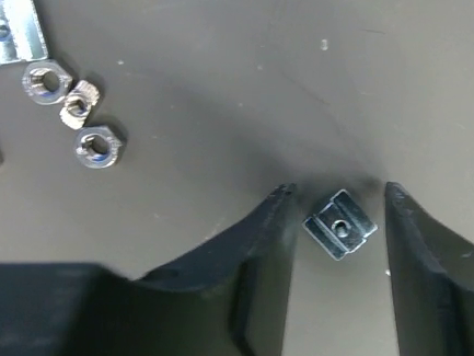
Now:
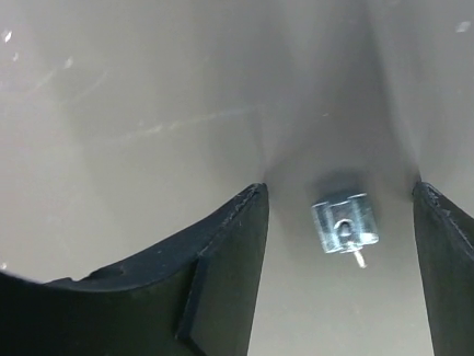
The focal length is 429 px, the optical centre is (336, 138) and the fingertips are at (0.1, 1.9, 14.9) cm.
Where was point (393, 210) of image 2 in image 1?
[376, 210]
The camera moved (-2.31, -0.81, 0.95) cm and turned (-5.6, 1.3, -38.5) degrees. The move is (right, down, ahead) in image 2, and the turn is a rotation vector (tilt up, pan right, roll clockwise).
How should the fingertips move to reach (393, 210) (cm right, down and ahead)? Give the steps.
In image 1: (376, 210)
Lens distortion: small
Corrected for the turn = (376, 210) rotated by (5.6, -1.3, 38.5) degrees = (327, 176)
Disparity in x = 327 − 393 = -66 px
Pixels from centre = 327 − 336 = -9 px
Depth = (focal length × move right − pixels from centre × move ahead) / disparity = (429 × (-2.31) − (-9) × 0.95) / (-66) = (-990.99 − (-8.55)) / (-66) = -982.44 / (-66) = 14.9 cm
Right of the camera = (x − centre x) × depth / focal length = (393 − 336) × 14.9 / 429 = 2.0 cm
Down from the camera = (y − centre y) × depth / focal length = (210 − 138) × 14.9 / 429 = 2.5 cm
Offset = (right, down, depth) − fingertips = (2.0, 2.5, 14.9) − (0.1, 1.9, 14.9) = (1.9, 0.6, 0.0) cm
Between the fingers? yes
